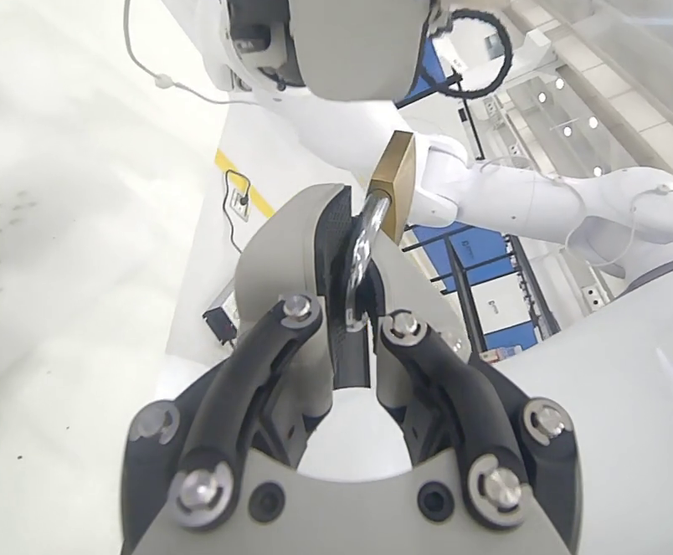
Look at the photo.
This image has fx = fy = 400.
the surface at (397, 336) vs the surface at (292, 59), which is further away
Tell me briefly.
The surface at (292, 59), I'd say.
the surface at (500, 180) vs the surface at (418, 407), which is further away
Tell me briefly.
The surface at (500, 180), I'd say.
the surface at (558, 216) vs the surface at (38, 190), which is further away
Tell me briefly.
The surface at (558, 216), I'd say.
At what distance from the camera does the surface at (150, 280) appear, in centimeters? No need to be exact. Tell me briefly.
Maybe 39cm.
